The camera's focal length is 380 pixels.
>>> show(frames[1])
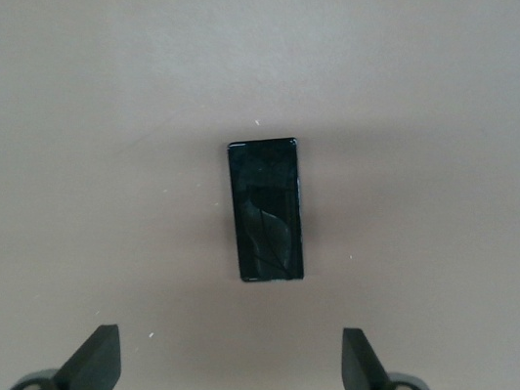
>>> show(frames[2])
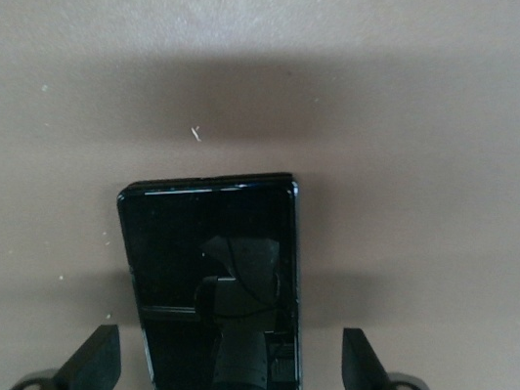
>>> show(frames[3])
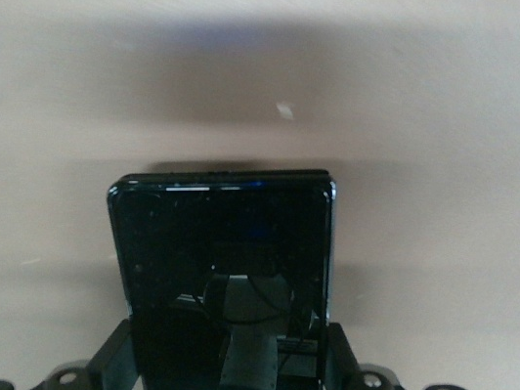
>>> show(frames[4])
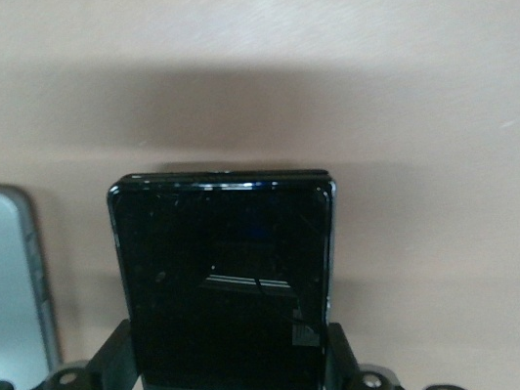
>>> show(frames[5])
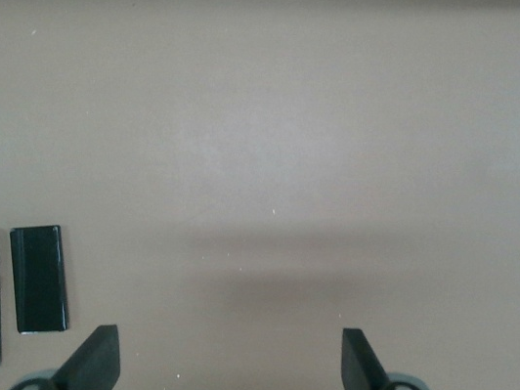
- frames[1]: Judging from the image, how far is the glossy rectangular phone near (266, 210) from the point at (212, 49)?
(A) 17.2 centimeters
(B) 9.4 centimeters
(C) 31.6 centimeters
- A
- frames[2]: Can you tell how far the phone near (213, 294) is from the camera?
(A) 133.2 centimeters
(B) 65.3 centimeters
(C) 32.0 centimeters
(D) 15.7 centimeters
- D
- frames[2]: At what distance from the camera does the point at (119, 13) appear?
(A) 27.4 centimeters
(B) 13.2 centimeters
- B
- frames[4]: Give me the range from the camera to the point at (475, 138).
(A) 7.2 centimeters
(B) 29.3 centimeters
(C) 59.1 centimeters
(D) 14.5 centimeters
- D
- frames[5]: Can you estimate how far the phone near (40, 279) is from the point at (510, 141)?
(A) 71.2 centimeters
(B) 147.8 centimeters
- A
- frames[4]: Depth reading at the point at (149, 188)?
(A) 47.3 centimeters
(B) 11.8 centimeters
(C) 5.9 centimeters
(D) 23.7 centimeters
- B
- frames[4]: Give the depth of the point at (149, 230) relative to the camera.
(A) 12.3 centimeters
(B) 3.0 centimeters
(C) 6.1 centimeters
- A
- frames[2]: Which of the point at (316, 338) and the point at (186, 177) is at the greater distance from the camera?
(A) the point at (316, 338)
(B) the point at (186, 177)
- A
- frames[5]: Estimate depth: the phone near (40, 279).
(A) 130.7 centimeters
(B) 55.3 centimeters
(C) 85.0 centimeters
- B
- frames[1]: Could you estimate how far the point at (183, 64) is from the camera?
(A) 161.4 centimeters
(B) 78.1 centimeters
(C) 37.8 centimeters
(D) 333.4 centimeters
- C
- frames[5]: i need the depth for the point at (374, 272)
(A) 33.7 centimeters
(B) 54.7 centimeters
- B
